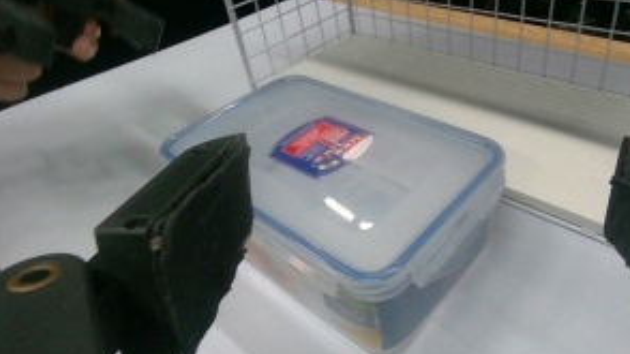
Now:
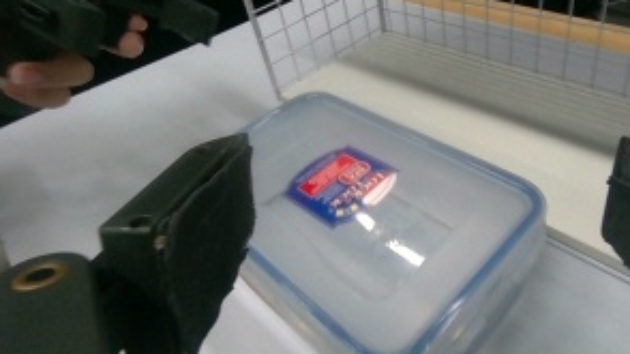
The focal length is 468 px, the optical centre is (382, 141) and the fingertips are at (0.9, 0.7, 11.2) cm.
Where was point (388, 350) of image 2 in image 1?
[371, 269]
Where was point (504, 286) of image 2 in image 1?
[470, 220]
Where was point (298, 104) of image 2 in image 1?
[278, 86]
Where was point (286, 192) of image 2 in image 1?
[271, 153]
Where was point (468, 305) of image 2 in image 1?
[438, 233]
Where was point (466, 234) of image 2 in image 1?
[434, 181]
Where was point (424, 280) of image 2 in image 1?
[400, 216]
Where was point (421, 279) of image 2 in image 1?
[396, 216]
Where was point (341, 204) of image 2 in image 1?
[323, 161]
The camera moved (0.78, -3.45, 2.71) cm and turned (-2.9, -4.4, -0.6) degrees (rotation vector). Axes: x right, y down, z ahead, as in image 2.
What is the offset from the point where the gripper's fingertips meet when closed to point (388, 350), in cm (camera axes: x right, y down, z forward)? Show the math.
Match in image 1: (371, 269)
Lens distortion: small
Without the rotation = (371, 269) rotated by (2.9, 4.4, 0.6) degrees = (406, 244)
Shift in y = 244 - 350 = -106 px
Pixels from centre = 244 - 141 = 103 px
Depth = (focal length * move down - pixels from centre * move ahead) / shift = (468 * (-3.45) - 103 * 2.71) / (-106) = (-1614.6 - 279.13) / (-106) = -1893.73 / (-106) = 17.9 cm
Right of the camera = (x - centre x) * depth / focal length = (388 - 382) * 17.9 / 468 = 0.2 cm
Down from the camera = (y - centre y) * depth / focal length = (350 - 141) * 17.9 / 468 = 8.0 cm
From the fingertips = (right, down, depth) - fingertips = (0.2, 8.0, 17.9) - (0.9, 0.7, 11.2) = (-0.7, 7.3, 6.7) cm
Between the fingers? no
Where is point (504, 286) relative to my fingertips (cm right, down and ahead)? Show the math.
Match in image 1: (470, 220)
Lens distortion: small
Without the rotation = (470, 220) rotated by (2.9, 4.4, 0.6) degrees = (506, 198)
Shift in y = 198 - 286 = -88 px
Pixels from centre = 198 - 141 = 57 px
Depth = (focal length * move down - pixels from centre * move ahead) / shift = (468 * (-3.45) - 57 * 2.71) / (-88) = (-1614.6 - 154.47) / (-88) = -1769.07 / (-88) = 20.1 cm
Right of the camera = (x - centre x) * depth / focal length = (504 - 382) * 20.1 / 468 = 5.2 cm
Down from the camera = (y - centre y) * depth / focal length = (286 - 141) * 20.1 / 468 = 6.2 cm
From the fingertips = (right, down, depth) - fingertips = (5.2, 6.2, 20.1) - (0.9, 0.7, 11.2) = (4.3, 5.5, 8.9) cm
Between the fingers? no
